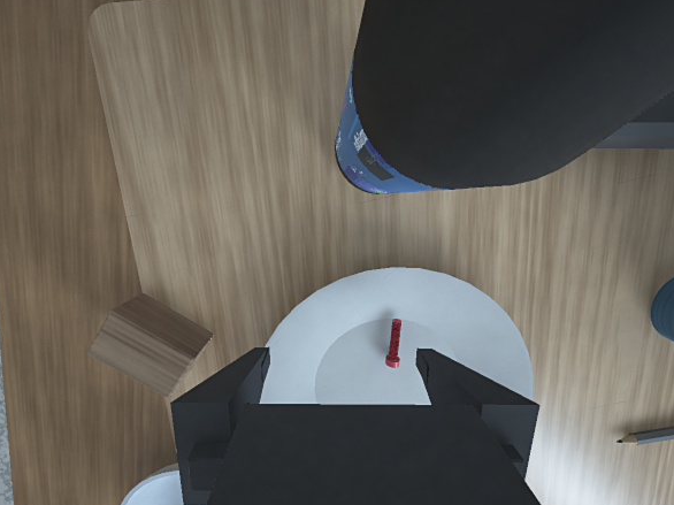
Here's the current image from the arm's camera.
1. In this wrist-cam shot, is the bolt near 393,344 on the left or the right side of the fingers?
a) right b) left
a
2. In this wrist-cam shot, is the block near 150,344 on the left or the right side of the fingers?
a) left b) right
a
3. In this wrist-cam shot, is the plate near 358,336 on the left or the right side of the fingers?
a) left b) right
b
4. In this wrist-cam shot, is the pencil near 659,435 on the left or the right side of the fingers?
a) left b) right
b
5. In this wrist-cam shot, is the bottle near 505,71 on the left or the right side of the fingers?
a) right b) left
a
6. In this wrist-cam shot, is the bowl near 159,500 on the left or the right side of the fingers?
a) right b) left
b
